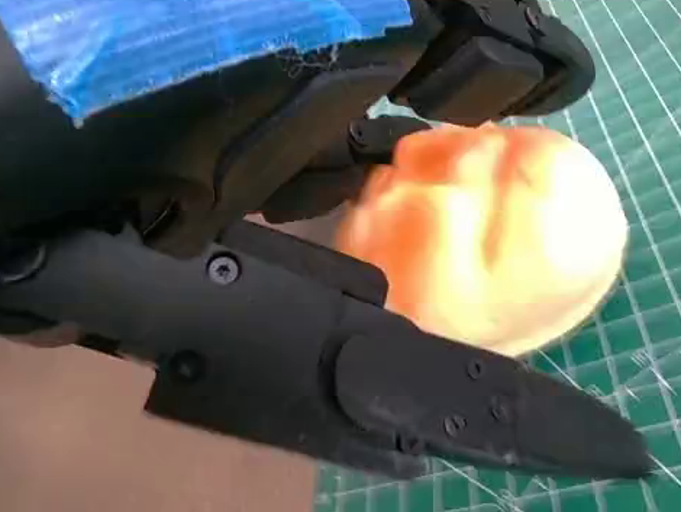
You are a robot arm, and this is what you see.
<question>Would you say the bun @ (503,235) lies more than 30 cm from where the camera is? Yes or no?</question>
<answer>No.</answer>
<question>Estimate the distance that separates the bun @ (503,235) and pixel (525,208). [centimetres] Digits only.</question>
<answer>0.9</answer>
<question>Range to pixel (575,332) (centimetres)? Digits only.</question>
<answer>14.3</answer>
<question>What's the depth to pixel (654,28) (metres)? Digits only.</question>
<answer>0.196</answer>
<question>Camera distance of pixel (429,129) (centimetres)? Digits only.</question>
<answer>14.8</answer>
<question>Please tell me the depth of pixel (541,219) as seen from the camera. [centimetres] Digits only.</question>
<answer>12.7</answer>
